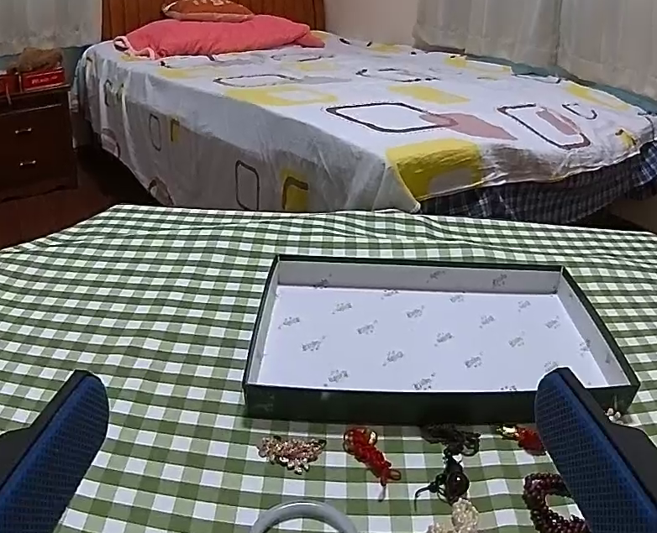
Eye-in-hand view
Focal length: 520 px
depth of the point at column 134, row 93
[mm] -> 1610 mm
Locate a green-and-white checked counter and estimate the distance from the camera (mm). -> column 155, row 328, 487 mm
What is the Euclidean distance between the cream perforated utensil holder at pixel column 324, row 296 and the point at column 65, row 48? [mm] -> Not in view
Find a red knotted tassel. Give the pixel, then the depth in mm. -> column 371, row 447, 361 mm
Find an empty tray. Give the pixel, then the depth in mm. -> column 433, row 404, 379 mm
